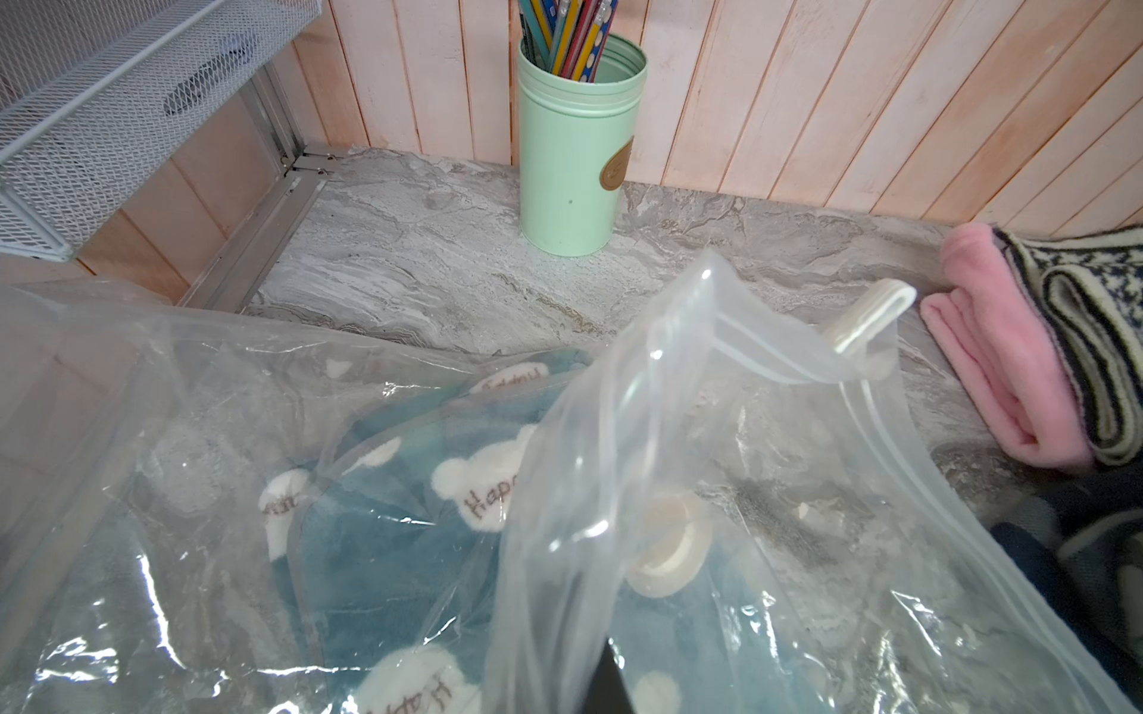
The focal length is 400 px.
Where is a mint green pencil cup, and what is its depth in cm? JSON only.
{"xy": [577, 117], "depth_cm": 30.5}
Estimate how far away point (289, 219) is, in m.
0.417
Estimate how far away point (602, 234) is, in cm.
40.0
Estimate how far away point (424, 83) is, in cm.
44.2
